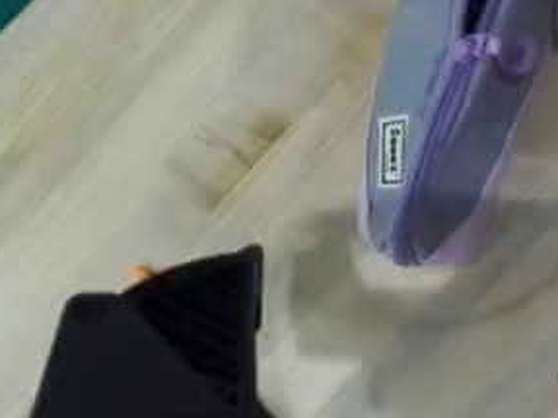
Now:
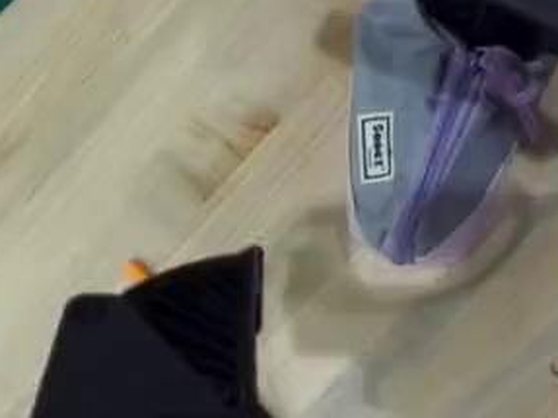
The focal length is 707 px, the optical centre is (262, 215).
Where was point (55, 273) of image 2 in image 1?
[64, 278]
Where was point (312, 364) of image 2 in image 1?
[318, 370]
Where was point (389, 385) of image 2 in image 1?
[395, 391]
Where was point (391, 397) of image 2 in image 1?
[397, 402]
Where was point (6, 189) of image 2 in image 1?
[16, 195]
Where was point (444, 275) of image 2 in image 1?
[451, 280]
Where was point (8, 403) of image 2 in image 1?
[17, 408]
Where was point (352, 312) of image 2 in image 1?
[359, 318]
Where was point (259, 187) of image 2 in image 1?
[267, 194]
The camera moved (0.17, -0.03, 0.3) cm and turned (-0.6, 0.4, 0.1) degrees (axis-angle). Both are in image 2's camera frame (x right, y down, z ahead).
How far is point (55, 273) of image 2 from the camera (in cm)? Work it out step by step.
In image 1: (64, 278)
Lens distortion: small
Corrected for the turn = (64, 278) rotated by (0.6, -0.4, -0.1) degrees = (59, 271)
Shift in x = 59 − 55 = 4 px, too small to triangulate
Estimated depth ≈ 47.9 cm
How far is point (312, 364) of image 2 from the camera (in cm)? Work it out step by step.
In image 1: (318, 370)
Lens distortion: small
Corrected for the turn = (318, 370) rotated by (0.6, -0.4, -0.1) degrees = (313, 362)
Shift in y = 362 − 364 = -2 px, too small to triangulate
Estimated depth ≈ 44.1 cm
